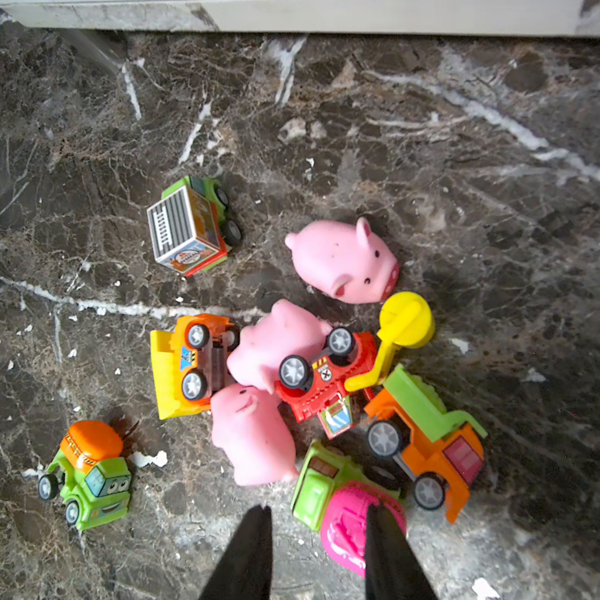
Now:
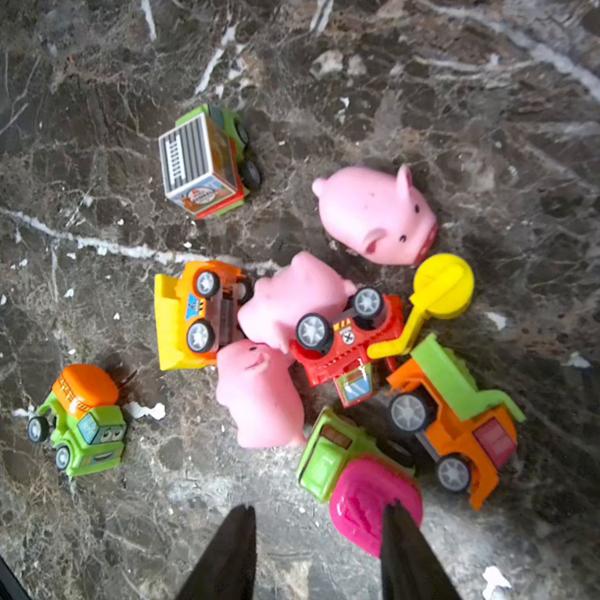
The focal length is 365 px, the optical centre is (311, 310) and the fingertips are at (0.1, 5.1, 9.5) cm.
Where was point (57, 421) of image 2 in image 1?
[65, 477]
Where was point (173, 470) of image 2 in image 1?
[177, 515]
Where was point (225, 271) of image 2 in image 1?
[214, 322]
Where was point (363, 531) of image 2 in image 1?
[352, 555]
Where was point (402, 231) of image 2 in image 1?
[366, 274]
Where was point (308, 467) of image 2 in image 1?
[299, 498]
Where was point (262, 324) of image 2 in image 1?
[248, 369]
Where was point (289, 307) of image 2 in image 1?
[271, 351]
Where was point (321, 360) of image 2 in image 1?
[304, 397]
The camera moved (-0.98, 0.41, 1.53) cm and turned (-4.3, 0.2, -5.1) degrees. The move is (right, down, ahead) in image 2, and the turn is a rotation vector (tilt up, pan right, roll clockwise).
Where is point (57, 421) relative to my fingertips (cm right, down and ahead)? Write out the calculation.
Match in image 1: (65, 477)
Lens distortion: small
Without the rotation = (65, 477) rotated by (4.3, -0.2, 5.1) degrees = (58, 424)
Shift in y = 424 - 421 = 3 px, too small to triangulate
Depth ≈ 19.0 cm
Right of the camera ≈ -13.3 cm
Down from the camera ≈ 5.4 cm
From the fingertips = (right, down, depth) - fingertips = (-13.3, 5.4, 19.0) - (0.1, 5.1, 9.5) = (-13.4, 0.3, 9.5) cm
Between the fingers? no
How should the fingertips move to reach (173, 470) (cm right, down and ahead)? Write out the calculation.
Match in image 1: (177, 515)
Lens distortion: small
Without the rotation = (177, 515) rotated by (4.3, -0.2, 5.1) degrees = (165, 469)
Shift in x = 165 - 173 = -8 px, too small to triangulate
Depth ≈ 19.1 cm
Right of the camera ≈ -7.3 cm
Down from the camera ≈ 7.8 cm
From the fingertips = (right, down, depth) - fingertips = (-7.3, 7.8, 19.1) - (0.1, 5.1, 9.5) = (-7.4, 2.7, 9.6) cm
Between the fingers? no
